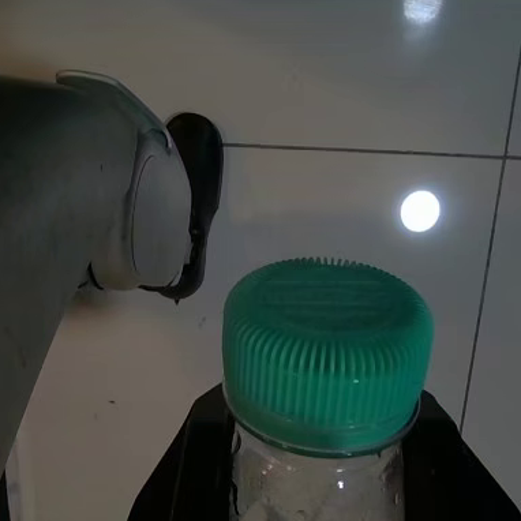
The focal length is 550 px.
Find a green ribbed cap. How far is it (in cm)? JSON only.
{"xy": [329, 340], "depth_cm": 6.8}
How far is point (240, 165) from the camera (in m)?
0.595
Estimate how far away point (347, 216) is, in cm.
59.4
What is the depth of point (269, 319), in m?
0.070
